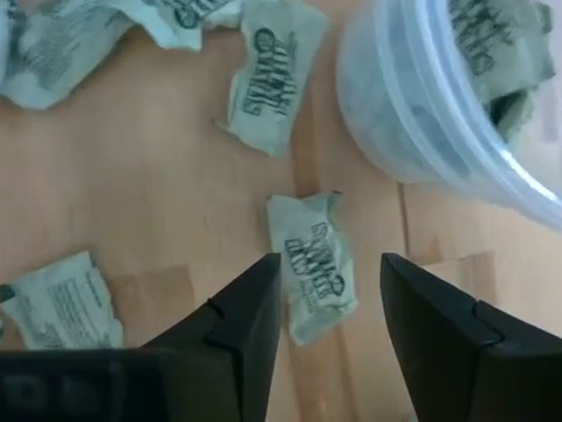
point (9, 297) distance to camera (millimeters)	127
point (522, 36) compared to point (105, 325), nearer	point (522, 36)
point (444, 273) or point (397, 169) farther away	point (444, 273)
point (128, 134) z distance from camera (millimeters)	135
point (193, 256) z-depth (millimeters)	142
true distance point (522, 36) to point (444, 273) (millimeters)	100
